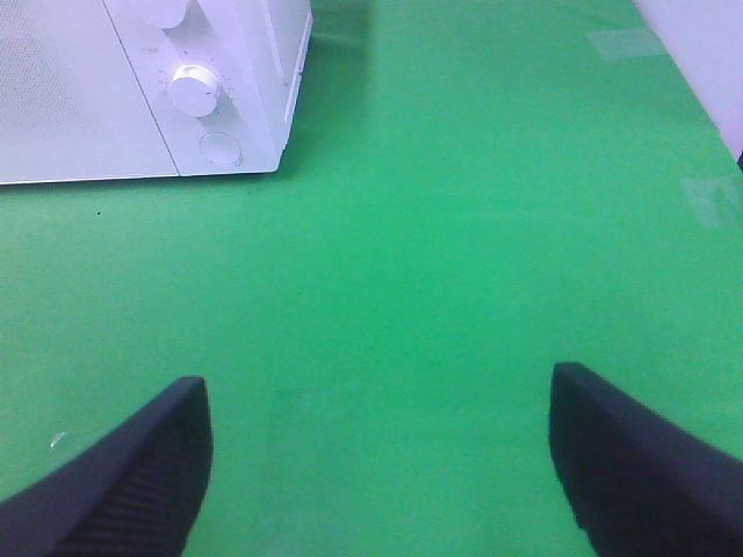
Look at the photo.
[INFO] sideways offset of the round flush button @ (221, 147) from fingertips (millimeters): 125 to the left
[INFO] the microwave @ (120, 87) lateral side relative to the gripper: left
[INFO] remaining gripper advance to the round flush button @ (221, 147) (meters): 0.41
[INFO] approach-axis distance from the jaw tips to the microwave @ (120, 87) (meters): 0.39
